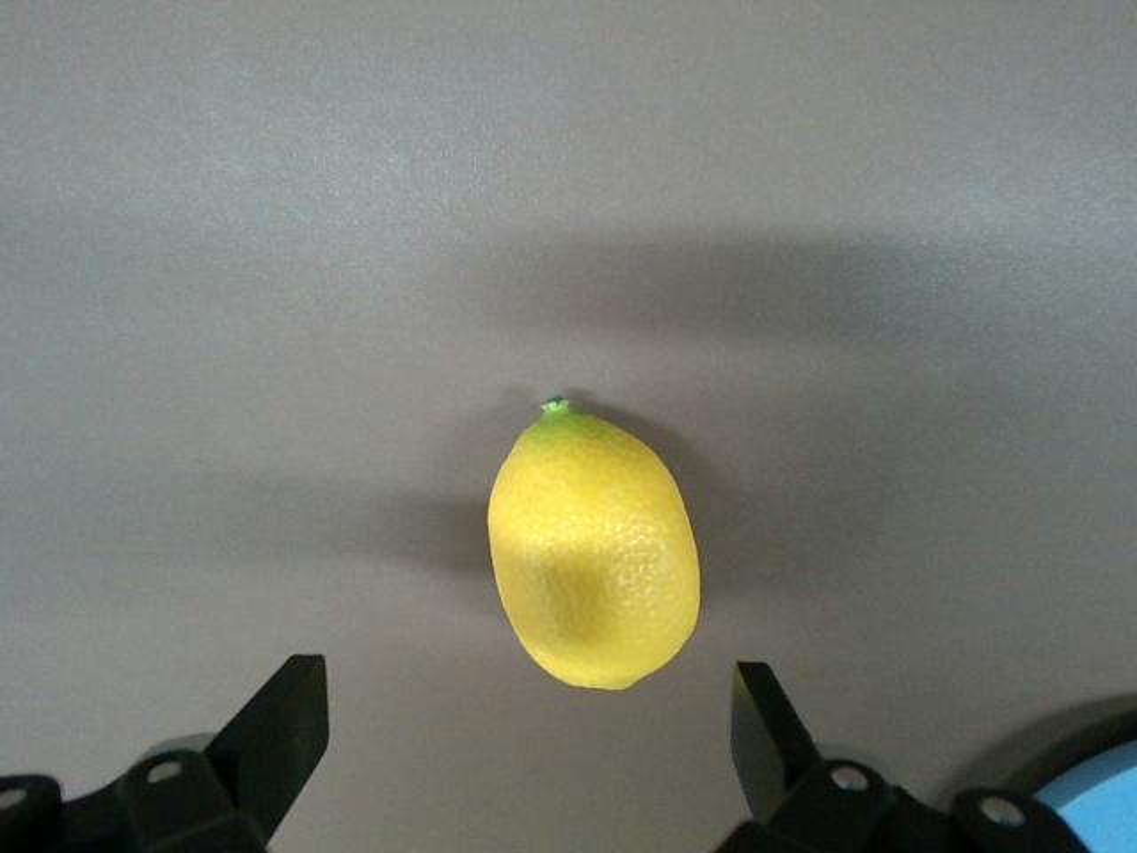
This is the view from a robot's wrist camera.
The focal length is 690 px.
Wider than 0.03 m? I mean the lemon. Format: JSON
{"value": true}
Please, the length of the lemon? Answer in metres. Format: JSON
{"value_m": 0.09}
